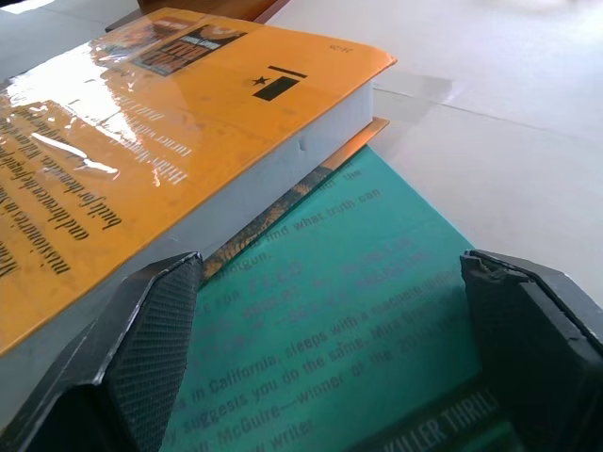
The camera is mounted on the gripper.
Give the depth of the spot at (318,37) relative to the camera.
Its depth is about 16.9 centimetres.

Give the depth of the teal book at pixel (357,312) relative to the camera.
Its depth is about 10.1 centimetres.

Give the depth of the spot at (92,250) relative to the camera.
Its depth is about 9.9 centimetres.

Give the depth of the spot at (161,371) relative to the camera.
Its depth is about 7.2 centimetres.

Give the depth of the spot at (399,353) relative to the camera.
Its depth is about 9.1 centimetres.

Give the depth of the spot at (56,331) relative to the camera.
Its depth is about 8.7 centimetres.

